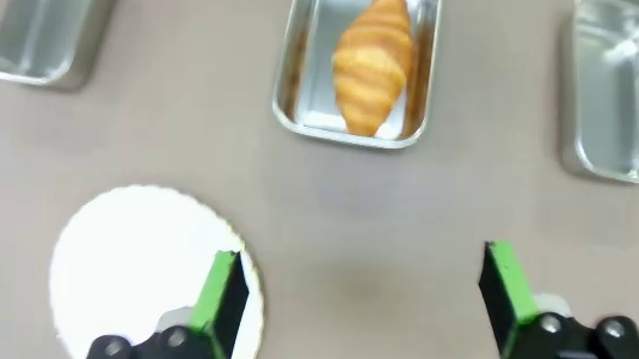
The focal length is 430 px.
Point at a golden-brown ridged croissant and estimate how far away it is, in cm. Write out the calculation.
Position in the image: (373, 52)
Edges: (332, 63), (411, 63)
Span in the image = 411 - 332 = 79 px
Real span ~ 6.9 cm
Depth = focal length * real span / span in the image = 430 * 6.9 / 79 = 37.6 cm
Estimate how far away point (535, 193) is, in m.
0.382
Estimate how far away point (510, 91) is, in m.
0.400
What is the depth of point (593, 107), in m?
0.399
